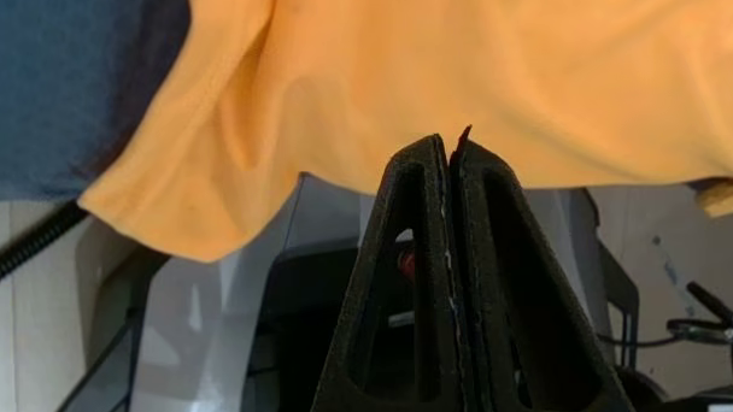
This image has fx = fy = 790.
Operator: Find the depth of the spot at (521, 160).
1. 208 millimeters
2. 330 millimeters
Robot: 2
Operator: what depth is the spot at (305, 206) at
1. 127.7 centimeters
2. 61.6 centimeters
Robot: 2
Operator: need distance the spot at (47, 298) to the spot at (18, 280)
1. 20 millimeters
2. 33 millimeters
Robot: 2
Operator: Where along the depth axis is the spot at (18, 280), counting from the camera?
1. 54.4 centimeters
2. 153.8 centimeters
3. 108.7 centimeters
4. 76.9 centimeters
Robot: 4
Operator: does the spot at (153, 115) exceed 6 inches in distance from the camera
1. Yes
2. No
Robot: 1
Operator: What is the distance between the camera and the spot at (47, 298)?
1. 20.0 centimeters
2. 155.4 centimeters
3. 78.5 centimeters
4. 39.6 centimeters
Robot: 3
